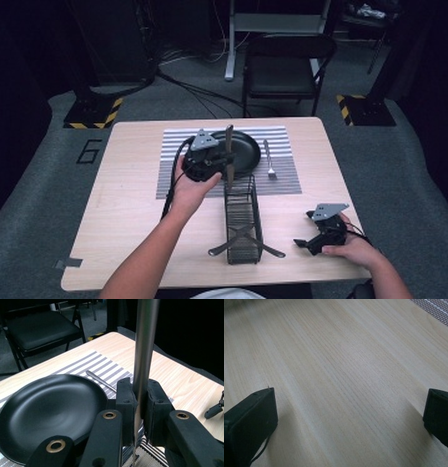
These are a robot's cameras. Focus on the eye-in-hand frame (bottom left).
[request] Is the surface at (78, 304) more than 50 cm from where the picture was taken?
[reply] yes
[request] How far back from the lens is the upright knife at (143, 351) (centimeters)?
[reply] I'd say 7.4 cm.
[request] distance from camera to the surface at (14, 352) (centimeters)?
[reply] 109.5 cm, roughly.
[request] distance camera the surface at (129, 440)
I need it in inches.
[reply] Its depth is about 3.2 in.
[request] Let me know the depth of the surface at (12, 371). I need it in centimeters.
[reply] 139.5 cm, roughly.
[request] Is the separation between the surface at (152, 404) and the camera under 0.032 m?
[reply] no
